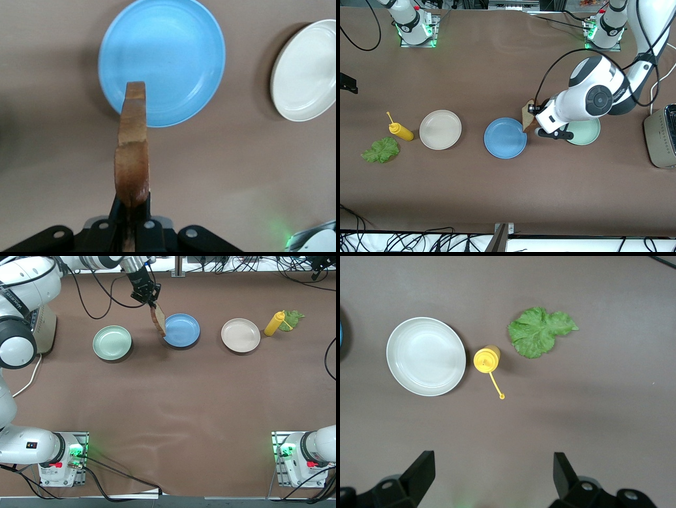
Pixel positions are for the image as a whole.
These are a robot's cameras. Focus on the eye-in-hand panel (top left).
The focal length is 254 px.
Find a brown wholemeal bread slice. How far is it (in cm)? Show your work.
Location: (132, 145)
Edge pixels: (116, 145), (147, 145)
Size in pixels = 147 − 116 = 31 px
Actual size ≈ 1.5 cm
Depth = focal length × actual size / size in pixels = 254 × 1.5 / 31 = 12.3 cm
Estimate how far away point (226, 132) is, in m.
0.493
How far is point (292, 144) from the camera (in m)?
0.570
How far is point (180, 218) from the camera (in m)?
0.537
